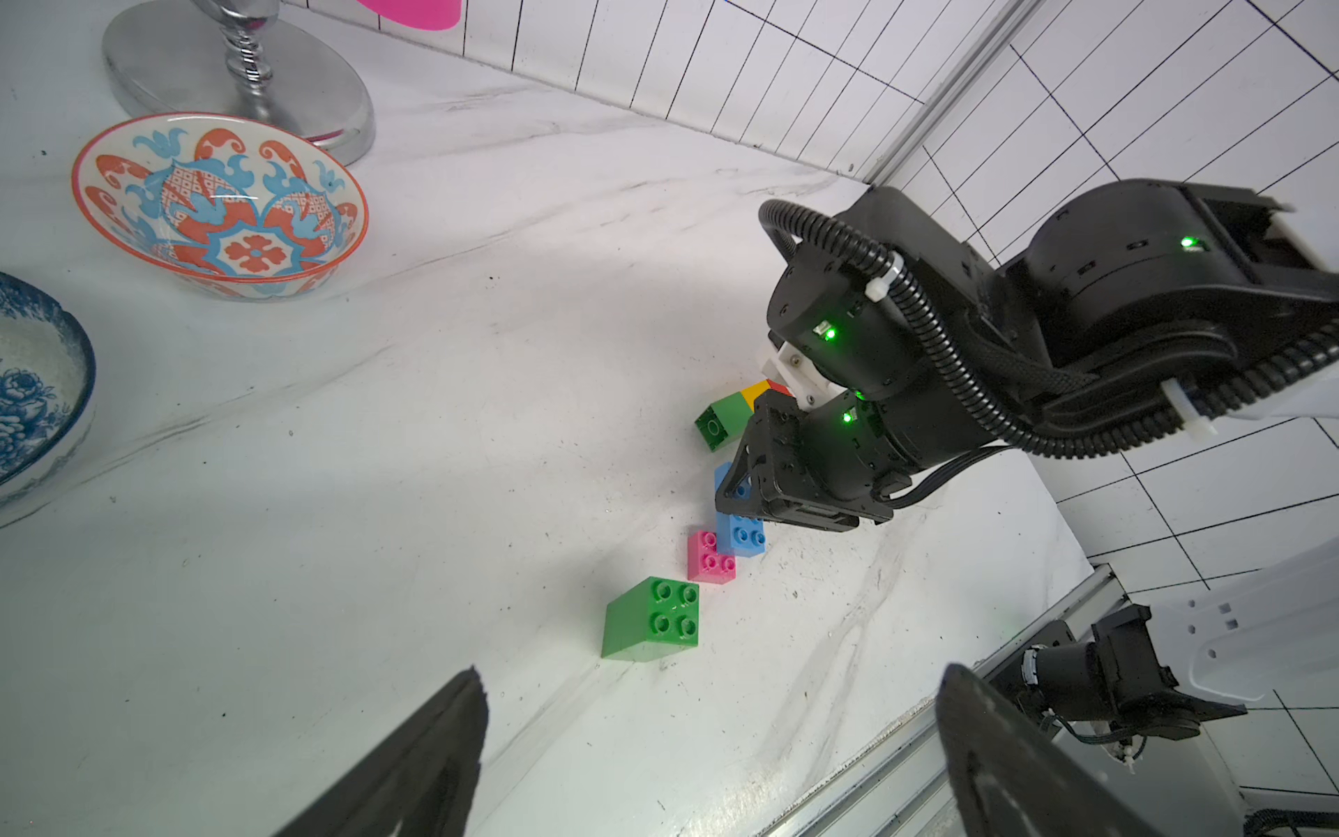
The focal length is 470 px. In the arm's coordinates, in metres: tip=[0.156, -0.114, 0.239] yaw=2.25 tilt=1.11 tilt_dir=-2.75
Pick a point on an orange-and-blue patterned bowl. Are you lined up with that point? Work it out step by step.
Orange-and-blue patterned bowl: at (216, 196)
Going straight down, the gripper lands at: (495, 722)
Gap right in the image ≈ -0.227 m
Gap up in the image ≈ 0.265 m
Image right, in the arm's axes = (cos(yaw), sin(yaw)) = (cos(2.25), sin(2.25)) = (-0.628, 0.778)
Image up, in the arm's axes = (-sin(yaw), cos(yaw)) = (-0.778, -0.628)
Move = gap right × image right + gap up × image up = -0.227 × (-0.628, 0.778) + 0.265 × (-0.778, -0.628) = (-0.064, -0.343) m
New position = tip + move = (0.156, -0.114) + (-0.064, -0.343) = (0.092, -0.457) m
Length of the move = √((-0.064)² + (-0.343)²) = 0.349 m
Lined up (within 0.02 m)? 0.349 ≥ 0.02, so no
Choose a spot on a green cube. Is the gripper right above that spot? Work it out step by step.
Green cube: at (653, 614)
Going straight down, the gripper lands at: (495, 722)
Gap right in the image ≈ 0.059 m
Gap up in the image ≈ 0.045 m
Image right, in the arm's axes = (cos(yaw), sin(yaw)) = (cos(2.25), sin(2.25)) = (-0.628, 0.778)
Image up, in the arm's axes = (-sin(yaw), cos(yaw)) = (-0.778, -0.628)
Move = gap right × image right + gap up × image up = 0.059 × (-0.628, 0.778) + 0.045 × (-0.778, -0.628) = (-0.072, 0.018) m
New position = tip + move = (0.156, -0.114) + (-0.072, 0.018) = (0.084, -0.096) m
Length of the move = √((-0.072)² + 0.018²) = 0.074 m
Lined up (within 0.02 m)? 0.074 ≥ 0.02, so no
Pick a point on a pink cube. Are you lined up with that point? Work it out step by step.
Pink cube: at (708, 565)
Going straight down, the gripper lands at: (495, 722)
Gap right in the image ≈ 0.127 m
Gap up in the image ≈ 0.093 m
Image right, in the arm's axes = (cos(yaw), sin(yaw)) = (cos(2.25), sin(2.25)) = (-0.628, 0.778)
Image up, in the arm's axes = (-sin(yaw), cos(yaw)) = (-0.778, -0.628)
Move = gap right × image right + gap up × image up = 0.127 × (-0.628, 0.778) + 0.093 × (-0.778, -0.628) = (-0.152, 0.040) m
New position = tip + move = (0.156, -0.114) + (-0.152, 0.040) = (0.004, -0.074) m
Length of the move = √((-0.152)² + 0.040²) = 0.157 m
Lined up (within 0.02 m)? 0.157 ≥ 0.02, so no
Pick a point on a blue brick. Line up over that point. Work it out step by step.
Blue brick: at (741, 538)
Going straight down, the gripper lands at: (495, 722)
Gap right in the image ≈ 0.144 m
Gap up in the image ≈ 0.109 m
Image right, in the arm's axes = (cos(yaw), sin(yaw)) = (cos(2.25), sin(2.25)) = (-0.628, 0.778)
Image up, in the arm's axes = (-sin(yaw), cos(yaw)) = (-0.778, -0.628)
Move = gap right × image right + gap up × image up = 0.144 × (-0.628, 0.778) + 0.109 × (-0.778, -0.628) = (-0.175, 0.044) m
New position = tip + move = (0.156, -0.114) + (-0.175, 0.044) = (-0.019, -0.070) m
Length of the move = √((-0.175)² + 0.044²) = 0.180 m
Lined up before the move (within 0.02 m)? 0.180 ≥ 0.02, so no
